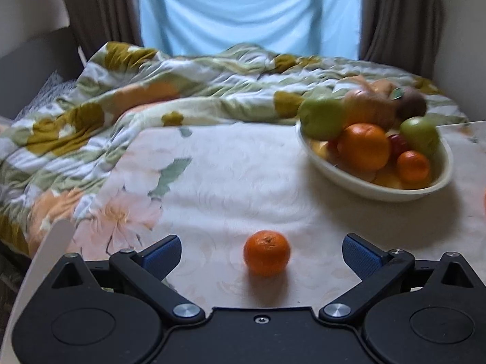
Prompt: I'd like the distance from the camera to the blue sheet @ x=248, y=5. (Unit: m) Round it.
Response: 1.19 m.

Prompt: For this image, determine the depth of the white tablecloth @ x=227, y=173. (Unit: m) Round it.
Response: 0.27 m.

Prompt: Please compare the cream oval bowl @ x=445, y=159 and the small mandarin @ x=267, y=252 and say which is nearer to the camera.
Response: The small mandarin.

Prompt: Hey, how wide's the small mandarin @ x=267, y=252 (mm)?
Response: 34 mm.

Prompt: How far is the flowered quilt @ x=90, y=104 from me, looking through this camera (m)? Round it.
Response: 0.72 m.

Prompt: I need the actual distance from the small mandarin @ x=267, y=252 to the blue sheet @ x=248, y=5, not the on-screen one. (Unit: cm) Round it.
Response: 144 cm.

